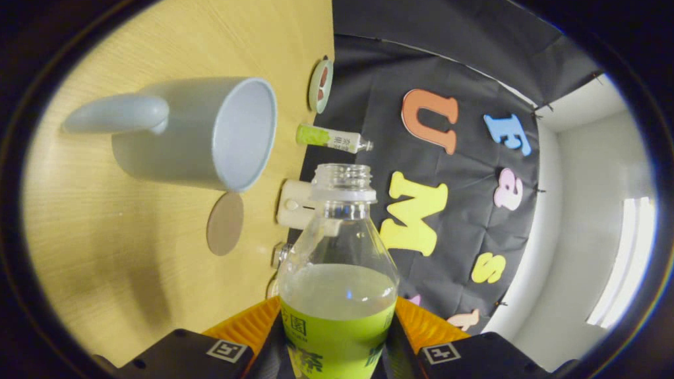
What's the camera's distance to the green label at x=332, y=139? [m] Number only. 0.553
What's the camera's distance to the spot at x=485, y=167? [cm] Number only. 84.8
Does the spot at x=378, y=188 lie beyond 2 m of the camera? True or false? false
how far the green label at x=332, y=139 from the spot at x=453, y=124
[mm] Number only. 630
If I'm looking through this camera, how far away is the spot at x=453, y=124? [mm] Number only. 820
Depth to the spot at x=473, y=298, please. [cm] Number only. 85.6
